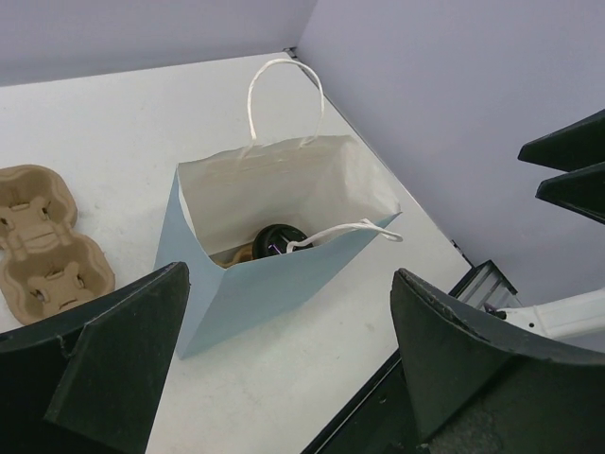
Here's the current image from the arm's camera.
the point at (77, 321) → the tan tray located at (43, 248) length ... 42 cm
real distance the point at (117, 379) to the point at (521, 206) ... 84 cm
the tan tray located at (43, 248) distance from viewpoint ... 43 cm
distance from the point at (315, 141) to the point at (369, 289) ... 35 cm
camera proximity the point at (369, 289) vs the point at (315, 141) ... the point at (315, 141)
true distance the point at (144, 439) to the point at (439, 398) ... 9 cm
